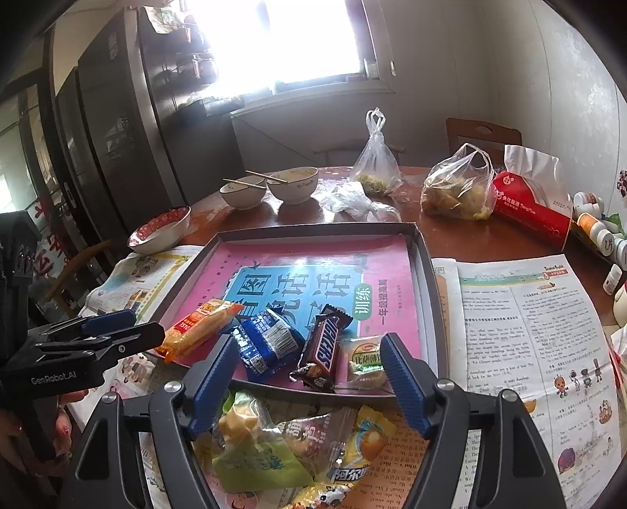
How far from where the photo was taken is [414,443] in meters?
0.137

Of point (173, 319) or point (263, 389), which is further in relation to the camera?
point (173, 319)

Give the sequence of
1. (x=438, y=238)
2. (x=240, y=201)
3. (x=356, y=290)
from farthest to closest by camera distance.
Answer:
1. (x=240, y=201)
2. (x=438, y=238)
3. (x=356, y=290)

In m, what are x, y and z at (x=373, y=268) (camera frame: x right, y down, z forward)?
(0.074, -0.007, 0.278)

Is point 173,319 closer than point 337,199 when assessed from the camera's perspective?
Yes

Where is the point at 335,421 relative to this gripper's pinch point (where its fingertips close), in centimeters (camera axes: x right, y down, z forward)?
(1.5, 6.3, 1.1)

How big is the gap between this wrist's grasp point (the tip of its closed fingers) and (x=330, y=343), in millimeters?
65

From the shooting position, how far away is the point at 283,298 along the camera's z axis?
0.884ft

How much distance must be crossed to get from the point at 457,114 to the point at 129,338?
1.444 m

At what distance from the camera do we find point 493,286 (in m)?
0.233

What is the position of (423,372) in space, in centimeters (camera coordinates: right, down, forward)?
(4.5, 3.9, 8.2)

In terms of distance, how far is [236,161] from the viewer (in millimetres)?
1231

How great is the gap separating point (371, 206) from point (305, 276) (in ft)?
0.499

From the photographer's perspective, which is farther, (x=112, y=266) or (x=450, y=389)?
(x=112, y=266)

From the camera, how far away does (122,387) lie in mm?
204

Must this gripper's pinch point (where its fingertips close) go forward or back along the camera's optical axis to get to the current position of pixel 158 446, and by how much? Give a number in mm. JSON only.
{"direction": "back", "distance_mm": 85}

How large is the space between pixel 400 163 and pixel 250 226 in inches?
39.94

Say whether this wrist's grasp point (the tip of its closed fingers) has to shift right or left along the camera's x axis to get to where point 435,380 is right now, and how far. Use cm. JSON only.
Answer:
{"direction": "right", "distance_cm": 4.6}

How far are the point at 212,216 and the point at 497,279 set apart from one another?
0.582 m

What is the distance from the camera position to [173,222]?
0.518 m

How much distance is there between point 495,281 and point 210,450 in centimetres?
35.5

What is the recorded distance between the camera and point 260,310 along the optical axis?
10.27 inches

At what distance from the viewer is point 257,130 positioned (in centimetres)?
117.0

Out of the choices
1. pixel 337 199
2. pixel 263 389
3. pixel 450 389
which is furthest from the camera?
pixel 337 199

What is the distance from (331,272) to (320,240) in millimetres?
66

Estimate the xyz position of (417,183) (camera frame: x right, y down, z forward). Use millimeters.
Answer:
(251, -213, 500)

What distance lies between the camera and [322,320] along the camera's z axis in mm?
201
